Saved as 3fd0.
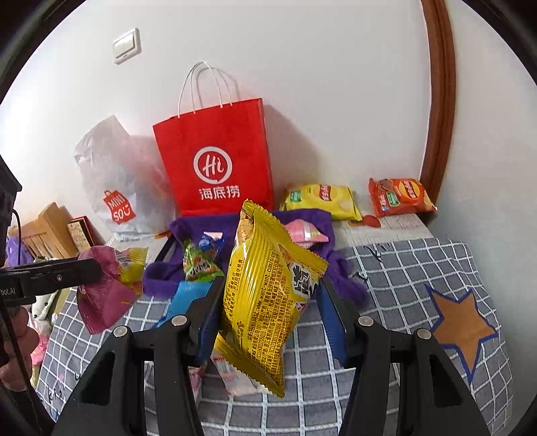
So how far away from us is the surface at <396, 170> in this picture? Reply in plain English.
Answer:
505 mm from the camera.
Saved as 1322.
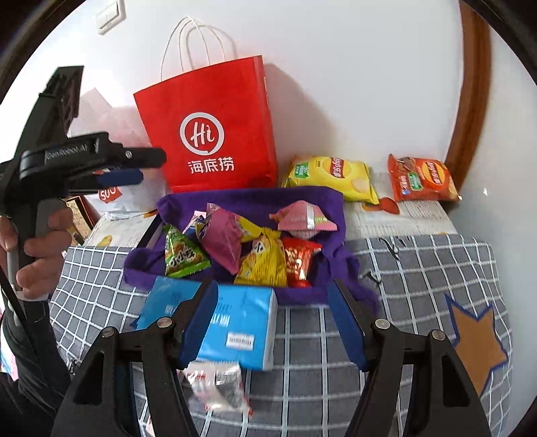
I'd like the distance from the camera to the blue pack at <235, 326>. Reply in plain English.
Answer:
The camera is 182 mm from the blue pack at <235, 326>.
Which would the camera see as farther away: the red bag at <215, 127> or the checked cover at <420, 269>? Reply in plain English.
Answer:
The red bag.
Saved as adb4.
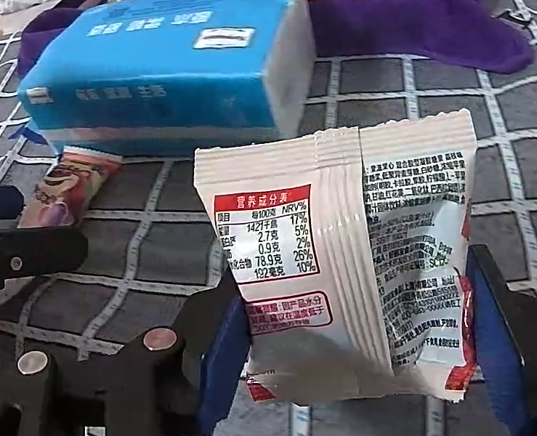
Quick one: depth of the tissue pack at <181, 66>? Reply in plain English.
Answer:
Roughly 187 mm from the viewpoint.
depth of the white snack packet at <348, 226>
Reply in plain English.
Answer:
Somewhere near 92 mm.
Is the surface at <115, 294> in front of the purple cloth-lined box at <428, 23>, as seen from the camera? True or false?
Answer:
True
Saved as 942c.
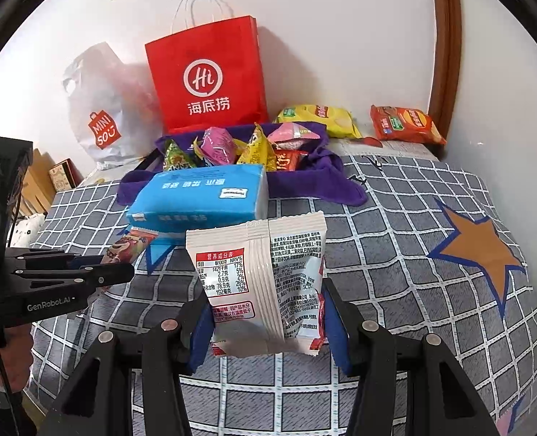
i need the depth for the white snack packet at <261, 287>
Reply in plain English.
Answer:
It's about 92 mm away.
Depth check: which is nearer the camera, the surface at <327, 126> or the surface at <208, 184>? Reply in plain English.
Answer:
The surface at <208, 184>, by the look of it.
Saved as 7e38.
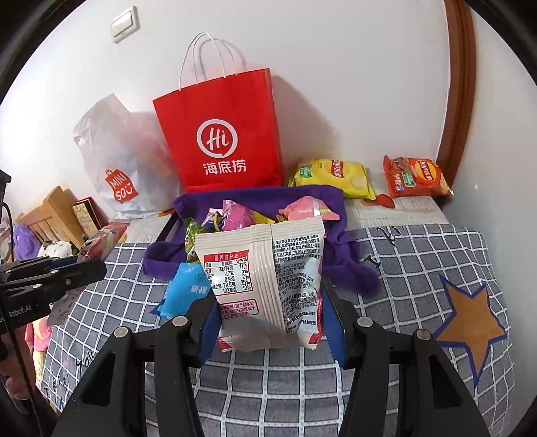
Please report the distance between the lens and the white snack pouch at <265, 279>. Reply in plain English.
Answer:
It's 93 mm away.
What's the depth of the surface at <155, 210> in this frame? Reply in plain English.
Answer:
I'd estimate 467 mm.
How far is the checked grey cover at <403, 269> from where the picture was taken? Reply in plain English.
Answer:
Estimated at 278 mm.
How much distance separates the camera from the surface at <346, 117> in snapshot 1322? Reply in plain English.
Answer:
Somewhere near 372 mm.
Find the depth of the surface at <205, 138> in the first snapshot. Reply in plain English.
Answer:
364 mm, roughly.
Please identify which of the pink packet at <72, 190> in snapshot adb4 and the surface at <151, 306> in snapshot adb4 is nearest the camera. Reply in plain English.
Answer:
Going with the surface at <151, 306> in snapshot adb4.
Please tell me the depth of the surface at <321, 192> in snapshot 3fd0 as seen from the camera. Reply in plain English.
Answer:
490 mm, roughly.
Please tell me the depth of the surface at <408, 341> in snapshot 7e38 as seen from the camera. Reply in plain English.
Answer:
The surface at <408, 341> in snapshot 7e38 sits about 62 mm away.
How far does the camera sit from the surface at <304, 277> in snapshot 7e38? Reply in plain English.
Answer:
101 mm from the camera.
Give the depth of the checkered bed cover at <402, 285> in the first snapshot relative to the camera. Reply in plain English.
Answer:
About 294 mm from the camera.
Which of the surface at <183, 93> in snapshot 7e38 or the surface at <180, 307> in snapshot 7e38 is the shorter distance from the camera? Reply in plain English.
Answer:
The surface at <180, 307> in snapshot 7e38, by the look of it.
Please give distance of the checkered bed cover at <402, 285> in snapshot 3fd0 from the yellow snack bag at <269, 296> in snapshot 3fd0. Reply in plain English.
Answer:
That's roughly 315 mm.
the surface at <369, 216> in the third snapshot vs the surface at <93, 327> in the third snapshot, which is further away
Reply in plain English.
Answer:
The surface at <93, 327> in the third snapshot is further away.
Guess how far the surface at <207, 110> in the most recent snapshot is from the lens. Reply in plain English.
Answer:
Close to 322 mm.
